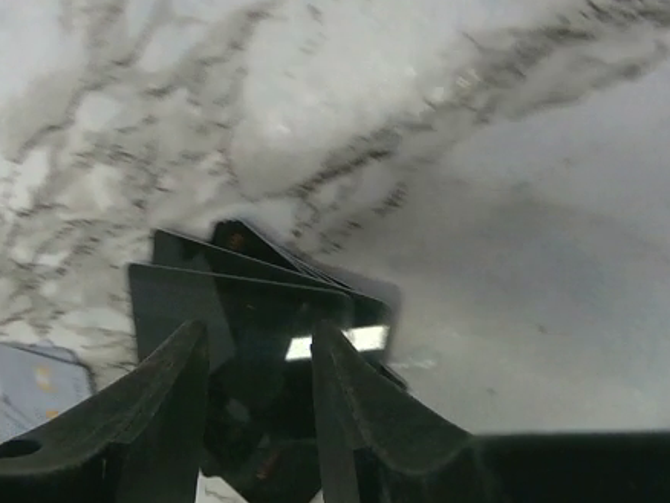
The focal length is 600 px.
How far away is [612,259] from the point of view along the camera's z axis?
0.15 m

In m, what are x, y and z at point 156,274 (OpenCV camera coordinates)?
(-0.061, 0.008, 0.202)

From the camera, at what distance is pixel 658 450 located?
0.114ft

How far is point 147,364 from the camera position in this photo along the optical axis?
108mm

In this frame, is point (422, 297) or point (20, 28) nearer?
point (422, 297)

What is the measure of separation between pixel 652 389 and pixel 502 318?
3.8 cm

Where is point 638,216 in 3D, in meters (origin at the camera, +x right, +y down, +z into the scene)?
(0.069, -0.008, 0.144)

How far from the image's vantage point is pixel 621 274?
5.85 inches

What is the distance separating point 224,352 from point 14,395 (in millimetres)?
127

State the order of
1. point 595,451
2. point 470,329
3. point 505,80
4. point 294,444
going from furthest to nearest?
point 294,444 > point 470,329 > point 505,80 > point 595,451

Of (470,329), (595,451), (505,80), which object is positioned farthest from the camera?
(470,329)

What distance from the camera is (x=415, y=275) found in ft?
0.56

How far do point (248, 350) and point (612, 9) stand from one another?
0.14 m

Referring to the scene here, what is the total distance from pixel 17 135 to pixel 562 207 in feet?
0.63

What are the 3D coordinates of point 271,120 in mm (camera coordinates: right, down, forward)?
(-19, -38, 175)

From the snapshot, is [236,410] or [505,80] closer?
[505,80]

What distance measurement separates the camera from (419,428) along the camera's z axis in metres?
0.08

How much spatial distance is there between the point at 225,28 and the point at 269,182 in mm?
47

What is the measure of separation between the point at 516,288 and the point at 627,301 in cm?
2.6

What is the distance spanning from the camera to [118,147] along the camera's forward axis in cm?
20.1

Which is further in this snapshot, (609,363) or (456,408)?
(456,408)

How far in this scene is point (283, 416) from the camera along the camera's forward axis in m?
0.20

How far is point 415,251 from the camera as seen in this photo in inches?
6.61
